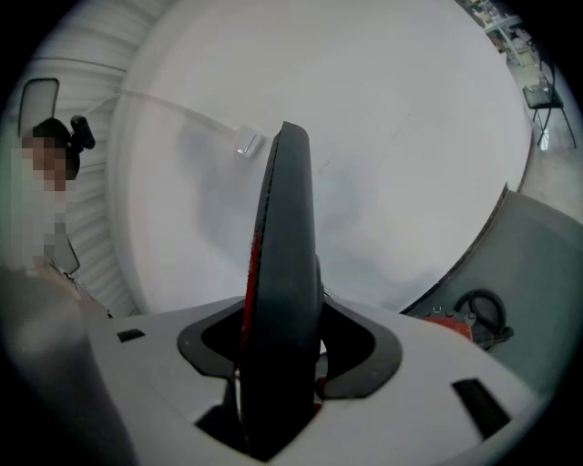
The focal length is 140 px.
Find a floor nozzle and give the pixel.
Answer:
(286, 228)

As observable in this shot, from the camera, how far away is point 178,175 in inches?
19.65

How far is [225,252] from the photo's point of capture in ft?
2.103

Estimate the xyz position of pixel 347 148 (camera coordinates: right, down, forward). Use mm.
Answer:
(193, -284, 410)

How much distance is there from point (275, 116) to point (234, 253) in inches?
23.74

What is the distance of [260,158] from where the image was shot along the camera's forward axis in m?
0.453

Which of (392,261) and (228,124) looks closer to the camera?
(228,124)

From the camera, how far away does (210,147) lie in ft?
1.460

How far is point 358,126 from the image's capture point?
37.3cm

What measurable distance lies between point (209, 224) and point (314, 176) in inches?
20.04

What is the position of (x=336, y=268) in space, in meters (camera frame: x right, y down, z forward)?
(0.210, 0.169, 0.607)

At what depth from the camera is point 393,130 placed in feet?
1.171

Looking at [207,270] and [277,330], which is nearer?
[277,330]

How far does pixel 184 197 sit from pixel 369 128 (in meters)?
0.815

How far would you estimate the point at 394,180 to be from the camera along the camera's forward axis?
43.0cm

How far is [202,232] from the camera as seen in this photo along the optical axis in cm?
60.8

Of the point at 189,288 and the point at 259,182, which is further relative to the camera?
the point at 189,288

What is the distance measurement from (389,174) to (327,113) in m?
0.309
